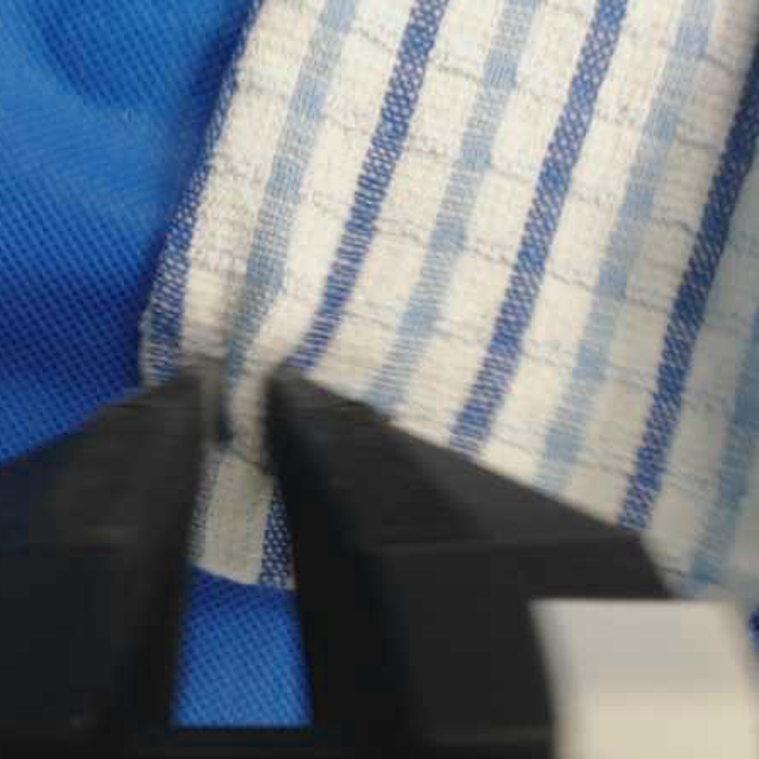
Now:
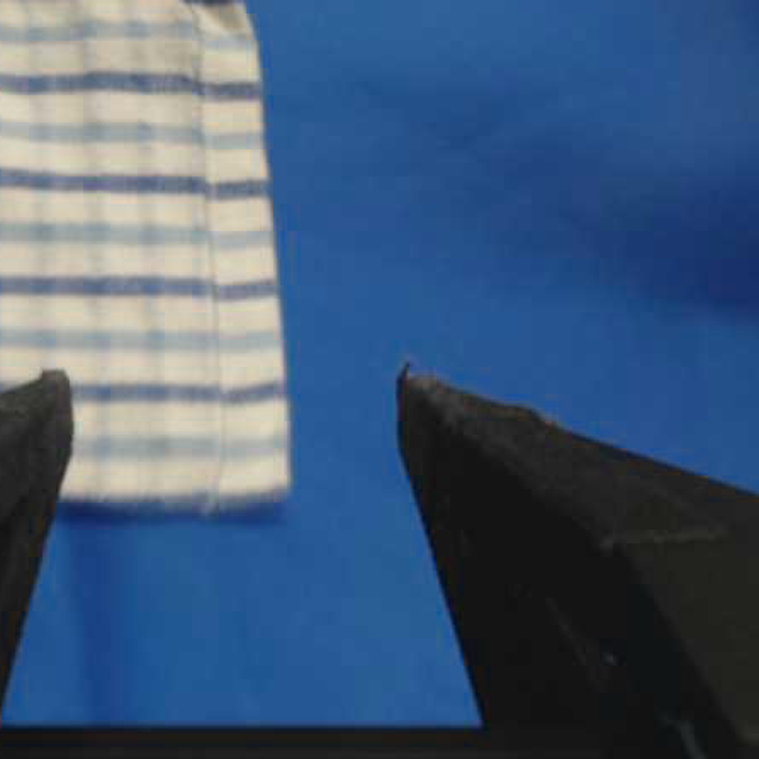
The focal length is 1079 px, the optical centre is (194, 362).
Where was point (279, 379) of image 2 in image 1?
out of view
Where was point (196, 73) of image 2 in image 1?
out of view
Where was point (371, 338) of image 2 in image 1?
out of view
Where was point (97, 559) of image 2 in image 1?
out of view
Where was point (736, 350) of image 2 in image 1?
out of view
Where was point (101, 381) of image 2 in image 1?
out of view
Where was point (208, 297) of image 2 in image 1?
out of view
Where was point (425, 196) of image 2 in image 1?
out of view
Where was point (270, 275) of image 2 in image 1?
out of view
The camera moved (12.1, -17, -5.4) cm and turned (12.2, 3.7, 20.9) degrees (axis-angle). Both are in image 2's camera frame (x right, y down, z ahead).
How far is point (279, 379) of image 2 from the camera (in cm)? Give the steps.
In image 1: out of view, so can't triangulate
Depth: about 27.1 cm
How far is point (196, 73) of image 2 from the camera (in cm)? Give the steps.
In image 1: out of view, so can't triangulate
Depth: about 28.1 cm
